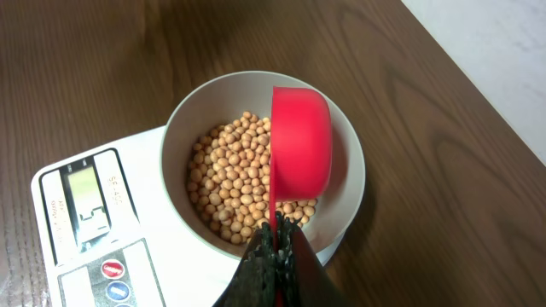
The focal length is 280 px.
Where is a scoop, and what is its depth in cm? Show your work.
Pixel: (300, 153)
Edge pixels: (269, 161), (330, 162)
Size in the image = √((330 - 269)² + (162 - 161)²) = 61 px
Real size ≈ 3.0 cm
Distance = focal length · real size / size in the image = 280 · 3.0 / 61 = 13.8 cm
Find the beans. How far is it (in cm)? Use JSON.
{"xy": [230, 184], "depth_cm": 18.4}
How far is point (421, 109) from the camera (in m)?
0.315
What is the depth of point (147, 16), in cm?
30.0
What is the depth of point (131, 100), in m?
0.254
